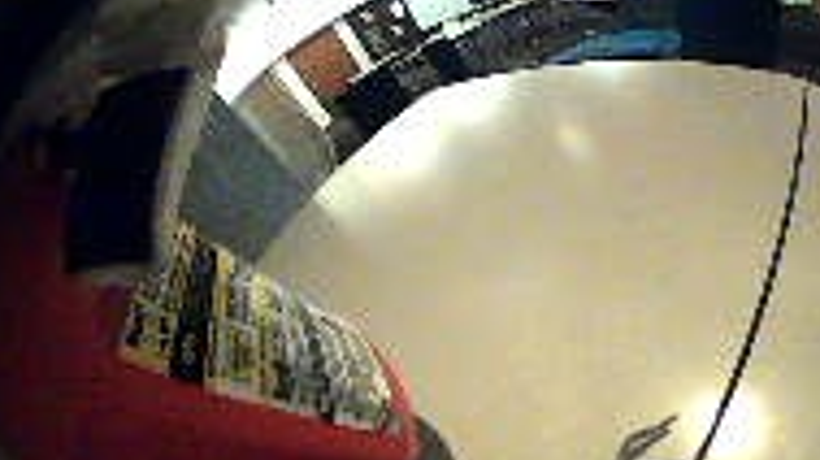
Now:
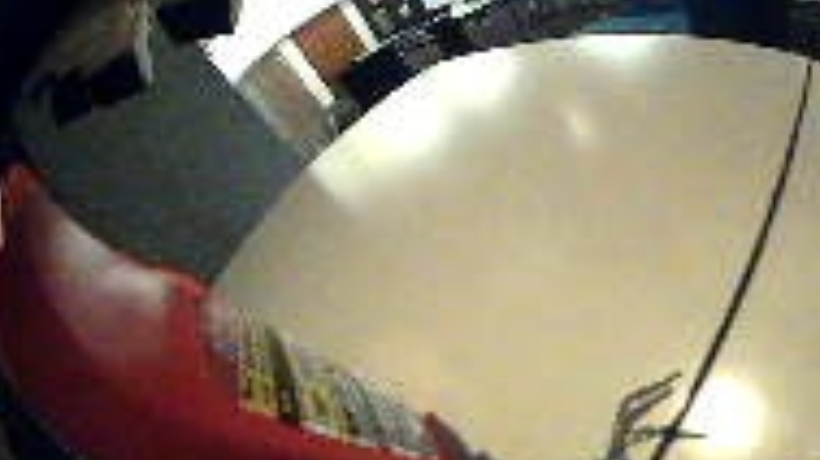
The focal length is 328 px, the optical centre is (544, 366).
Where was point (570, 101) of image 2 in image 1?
[569, 130]
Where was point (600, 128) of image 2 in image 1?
[601, 157]
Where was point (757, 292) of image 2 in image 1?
[760, 319]
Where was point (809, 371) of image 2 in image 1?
[813, 393]
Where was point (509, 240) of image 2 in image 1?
[518, 275]
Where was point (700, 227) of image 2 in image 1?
[703, 257]
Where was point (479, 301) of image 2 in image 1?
[491, 336]
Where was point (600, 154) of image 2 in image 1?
[602, 184]
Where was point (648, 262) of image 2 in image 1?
[654, 294]
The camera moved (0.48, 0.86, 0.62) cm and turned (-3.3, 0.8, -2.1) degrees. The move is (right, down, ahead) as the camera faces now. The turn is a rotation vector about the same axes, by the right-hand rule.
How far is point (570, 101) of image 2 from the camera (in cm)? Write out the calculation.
Match in image 1: (569, 130)
Lens distortion: too large to triangulate
Estimated depth ≈ 30.3 cm
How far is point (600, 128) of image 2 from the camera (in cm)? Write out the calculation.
Match in image 1: (601, 157)
Lens distortion: too large to triangulate
Estimated depth ≈ 25.9 cm
